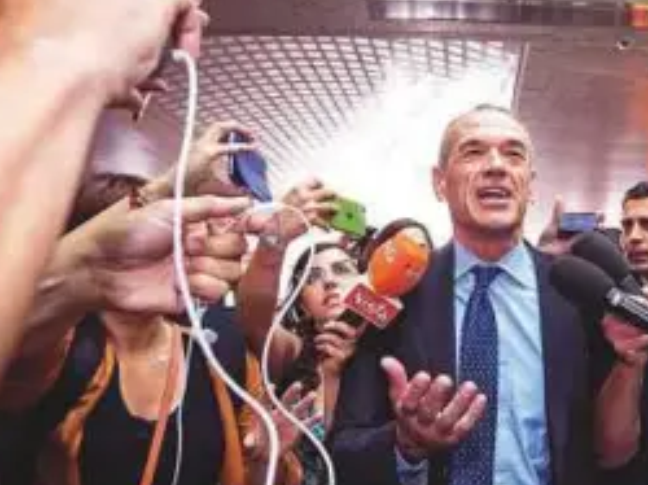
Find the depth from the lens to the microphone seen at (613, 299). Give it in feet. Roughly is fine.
That's 5 feet.
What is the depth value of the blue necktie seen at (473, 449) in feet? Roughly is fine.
The camera is 6 feet from the blue necktie seen at (473, 449).
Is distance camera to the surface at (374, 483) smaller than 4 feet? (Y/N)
N
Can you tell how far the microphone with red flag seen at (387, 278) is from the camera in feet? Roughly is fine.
Estimated at 6 feet.
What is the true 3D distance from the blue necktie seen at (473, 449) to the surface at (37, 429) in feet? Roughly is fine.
It's about 2 feet.
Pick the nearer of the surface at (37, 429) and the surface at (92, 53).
The surface at (92, 53).
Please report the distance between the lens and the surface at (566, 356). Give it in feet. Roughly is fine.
6 feet.
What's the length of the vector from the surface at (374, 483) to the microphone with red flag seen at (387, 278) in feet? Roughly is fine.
roughly 1 foot
